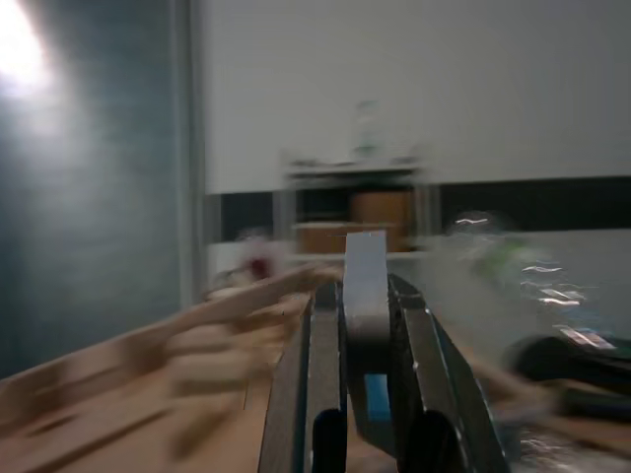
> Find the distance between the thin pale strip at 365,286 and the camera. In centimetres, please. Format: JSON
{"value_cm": 9.7}
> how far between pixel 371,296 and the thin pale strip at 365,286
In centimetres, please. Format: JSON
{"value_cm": 0.4}
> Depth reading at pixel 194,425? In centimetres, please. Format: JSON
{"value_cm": 26.5}
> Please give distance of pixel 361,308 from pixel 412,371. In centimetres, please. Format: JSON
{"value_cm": 2.3}
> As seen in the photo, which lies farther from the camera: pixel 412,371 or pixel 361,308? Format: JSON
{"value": "pixel 361,308"}
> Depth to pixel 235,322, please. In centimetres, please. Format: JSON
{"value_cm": 40.7}
